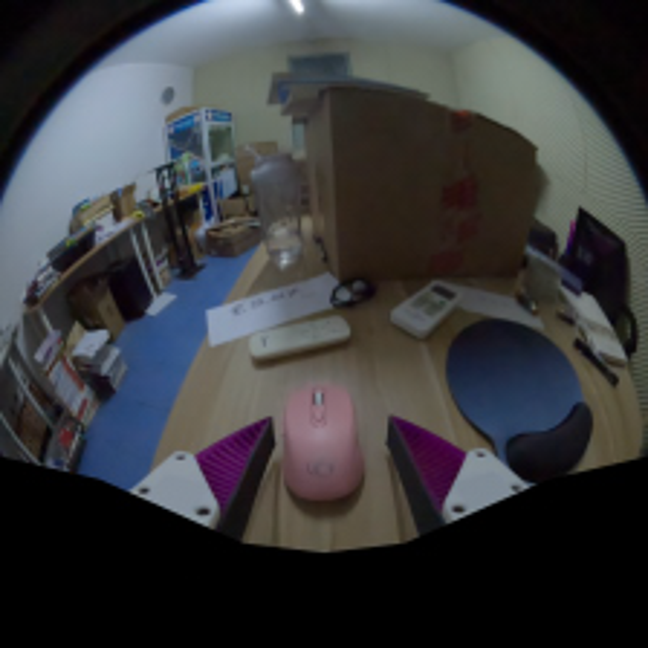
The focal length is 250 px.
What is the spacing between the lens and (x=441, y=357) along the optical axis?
0.890 ft

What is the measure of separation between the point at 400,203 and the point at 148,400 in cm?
142.7

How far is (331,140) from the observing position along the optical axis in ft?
0.872

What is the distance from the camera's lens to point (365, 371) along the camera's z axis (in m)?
0.265

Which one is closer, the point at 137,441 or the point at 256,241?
the point at 137,441

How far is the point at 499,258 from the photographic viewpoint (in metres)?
0.397

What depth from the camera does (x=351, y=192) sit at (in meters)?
0.312

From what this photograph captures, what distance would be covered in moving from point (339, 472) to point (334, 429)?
0.033 m

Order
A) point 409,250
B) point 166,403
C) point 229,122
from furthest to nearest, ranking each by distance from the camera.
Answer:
point 229,122 → point 166,403 → point 409,250

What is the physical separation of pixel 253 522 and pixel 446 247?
0.448m

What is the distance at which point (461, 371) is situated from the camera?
0.247m

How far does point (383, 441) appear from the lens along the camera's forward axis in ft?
0.654

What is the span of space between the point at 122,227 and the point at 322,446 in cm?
212.0

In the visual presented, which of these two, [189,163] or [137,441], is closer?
[137,441]

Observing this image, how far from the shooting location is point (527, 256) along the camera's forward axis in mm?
451

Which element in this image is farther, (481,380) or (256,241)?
(256,241)

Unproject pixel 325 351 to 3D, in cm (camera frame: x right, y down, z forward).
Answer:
(0.1, 3.2, 29.1)

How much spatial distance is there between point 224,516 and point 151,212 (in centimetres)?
246.2

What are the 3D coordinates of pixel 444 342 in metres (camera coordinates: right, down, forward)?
(0.149, 0.024, 0.290)

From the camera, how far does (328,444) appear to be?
160mm

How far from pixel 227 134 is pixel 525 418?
12.673 feet

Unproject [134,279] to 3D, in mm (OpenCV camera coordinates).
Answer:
(-1525, -356, 1579)

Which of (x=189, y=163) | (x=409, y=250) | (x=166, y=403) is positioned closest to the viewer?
(x=409, y=250)
